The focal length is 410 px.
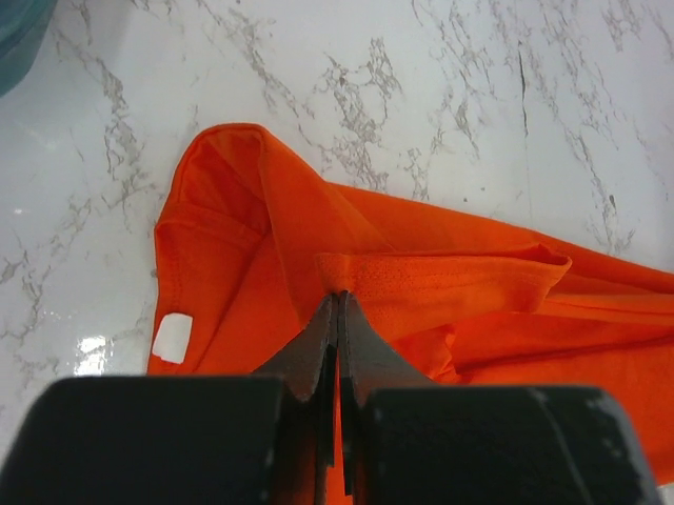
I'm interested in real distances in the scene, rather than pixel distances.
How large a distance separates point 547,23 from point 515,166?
0.573 feet

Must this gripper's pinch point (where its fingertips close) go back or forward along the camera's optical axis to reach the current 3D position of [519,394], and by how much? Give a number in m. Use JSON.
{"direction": "back", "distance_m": 0.116}

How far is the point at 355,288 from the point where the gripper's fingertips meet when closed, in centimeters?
1.7

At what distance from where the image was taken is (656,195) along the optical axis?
44.0 centimetres

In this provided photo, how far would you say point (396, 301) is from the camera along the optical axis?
0.185 metres

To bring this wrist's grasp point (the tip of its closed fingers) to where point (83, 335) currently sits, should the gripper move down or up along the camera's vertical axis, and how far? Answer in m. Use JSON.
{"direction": "down", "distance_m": 0.025}

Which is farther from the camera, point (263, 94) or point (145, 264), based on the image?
point (263, 94)

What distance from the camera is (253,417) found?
0.105ft

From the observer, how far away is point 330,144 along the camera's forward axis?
0.977 ft

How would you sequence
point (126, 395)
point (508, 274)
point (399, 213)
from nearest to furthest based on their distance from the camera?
point (126, 395) < point (508, 274) < point (399, 213)

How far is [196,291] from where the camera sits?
0.238 m

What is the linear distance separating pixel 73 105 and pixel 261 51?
0.413 feet

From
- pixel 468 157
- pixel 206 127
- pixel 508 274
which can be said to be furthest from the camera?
pixel 468 157

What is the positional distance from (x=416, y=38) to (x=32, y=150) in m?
0.291

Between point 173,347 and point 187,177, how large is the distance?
9.9cm

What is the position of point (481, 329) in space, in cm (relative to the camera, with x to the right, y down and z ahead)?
(10.5, 5.7, 31.1)

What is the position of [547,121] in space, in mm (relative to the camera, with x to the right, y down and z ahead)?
(195, -127, 392)

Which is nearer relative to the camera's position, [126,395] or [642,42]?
[126,395]

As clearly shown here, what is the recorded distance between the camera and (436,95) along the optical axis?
0.344 metres

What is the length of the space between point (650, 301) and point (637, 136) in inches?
7.65

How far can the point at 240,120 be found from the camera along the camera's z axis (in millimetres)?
275

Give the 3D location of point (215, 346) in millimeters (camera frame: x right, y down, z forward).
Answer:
(-74, 53, 237)

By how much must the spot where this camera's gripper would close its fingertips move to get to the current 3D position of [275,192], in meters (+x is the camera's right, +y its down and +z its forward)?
(-0.033, -0.050, 0.062)

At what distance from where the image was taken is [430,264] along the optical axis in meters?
0.198

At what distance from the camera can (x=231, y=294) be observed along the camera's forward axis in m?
0.246

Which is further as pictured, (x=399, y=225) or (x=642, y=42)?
(x=642, y=42)

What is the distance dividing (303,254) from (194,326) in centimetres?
8.7
